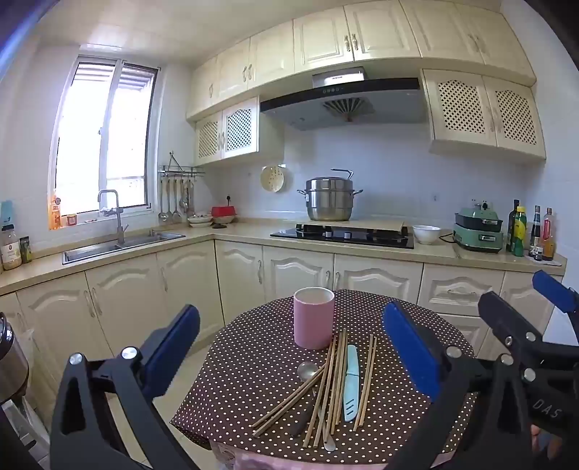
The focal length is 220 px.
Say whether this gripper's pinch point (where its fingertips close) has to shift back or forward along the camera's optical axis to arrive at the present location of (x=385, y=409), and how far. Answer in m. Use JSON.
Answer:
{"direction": "forward", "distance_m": 0.118}

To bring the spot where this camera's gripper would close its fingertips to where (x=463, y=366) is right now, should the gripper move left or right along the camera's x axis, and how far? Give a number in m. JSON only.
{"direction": "right", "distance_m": 0.064}

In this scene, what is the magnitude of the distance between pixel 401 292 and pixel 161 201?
5.741ft

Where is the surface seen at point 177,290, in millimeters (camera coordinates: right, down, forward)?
(-665, 283, 1160)

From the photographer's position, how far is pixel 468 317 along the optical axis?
72.1 cm

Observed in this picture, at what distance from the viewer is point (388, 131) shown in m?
1.237

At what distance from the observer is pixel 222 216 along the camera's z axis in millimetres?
1852

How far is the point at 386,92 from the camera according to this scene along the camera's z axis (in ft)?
2.637

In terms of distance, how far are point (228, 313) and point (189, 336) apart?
1.533 metres

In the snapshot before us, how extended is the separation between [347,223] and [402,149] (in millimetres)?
657

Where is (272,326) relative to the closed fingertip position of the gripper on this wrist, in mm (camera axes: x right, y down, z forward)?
(-45, 173, 390)

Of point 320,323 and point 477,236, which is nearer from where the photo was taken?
point 320,323

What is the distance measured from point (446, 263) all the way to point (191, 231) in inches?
62.23

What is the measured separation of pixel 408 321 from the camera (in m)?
0.090

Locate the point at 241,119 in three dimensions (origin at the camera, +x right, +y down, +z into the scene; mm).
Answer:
(-367, -903, 1437)

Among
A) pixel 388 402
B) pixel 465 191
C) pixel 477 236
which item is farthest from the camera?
pixel 465 191

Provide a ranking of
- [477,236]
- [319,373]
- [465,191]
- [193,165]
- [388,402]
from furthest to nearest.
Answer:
[193,165] > [465,191] > [477,236] > [319,373] > [388,402]

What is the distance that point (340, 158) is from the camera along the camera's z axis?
1.456 m

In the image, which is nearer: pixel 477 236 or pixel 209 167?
pixel 477 236

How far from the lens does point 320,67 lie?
95.9 cm

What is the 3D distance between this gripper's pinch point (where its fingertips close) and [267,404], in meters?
0.269

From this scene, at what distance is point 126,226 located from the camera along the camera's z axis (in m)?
1.276

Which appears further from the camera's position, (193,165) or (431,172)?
(193,165)

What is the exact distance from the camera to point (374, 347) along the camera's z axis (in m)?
0.409

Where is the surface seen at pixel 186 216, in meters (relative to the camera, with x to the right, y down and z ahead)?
(-0.903, -0.218, 1.765)

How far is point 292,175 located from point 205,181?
0.842 metres

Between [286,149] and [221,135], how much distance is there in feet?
1.744
